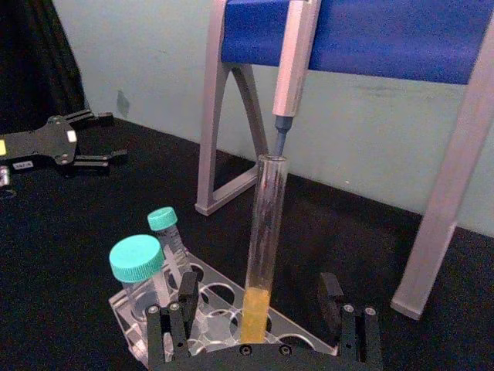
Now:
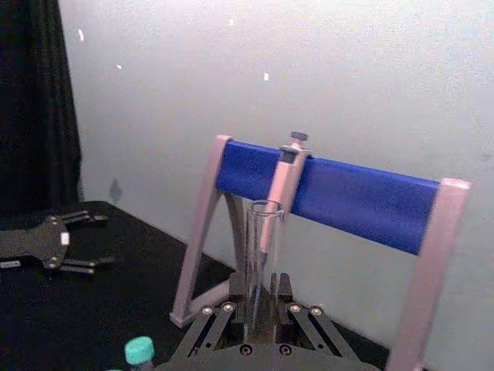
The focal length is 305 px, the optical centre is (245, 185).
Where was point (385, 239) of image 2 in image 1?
[425, 73]
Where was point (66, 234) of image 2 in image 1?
[73, 132]
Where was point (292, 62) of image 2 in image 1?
out of view
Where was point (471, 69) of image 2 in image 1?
out of view
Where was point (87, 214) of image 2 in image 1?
[90, 112]
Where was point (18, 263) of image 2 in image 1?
[30, 164]
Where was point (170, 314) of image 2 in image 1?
[195, 204]
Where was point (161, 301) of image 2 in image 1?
[185, 195]
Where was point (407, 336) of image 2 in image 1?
[449, 178]
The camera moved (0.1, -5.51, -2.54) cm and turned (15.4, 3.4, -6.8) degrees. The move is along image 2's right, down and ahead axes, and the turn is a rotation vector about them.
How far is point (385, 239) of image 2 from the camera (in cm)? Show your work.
In image 1: (425, 73)
Lens distortion: small
Without the rotation = (425, 73) rotated by (-15.4, -3.4, 6.8) degrees = (400, 180)
Shift in y = 180 - 239 = -59 px
Pixels from centre = 180 - 185 = -5 px
Depth = (focal length * move down - pixels from centre * move ahead) / shift = (305 * (-5.51) - (-5) * (-2.54)) / (-59) = (-1680.55 - 12.7) / (-59) = -1693.25 / (-59) = 28.7 cm
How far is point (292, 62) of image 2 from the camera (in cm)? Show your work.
In image 1: out of view, so can't triangulate
Depth by eye: about 44.7 cm
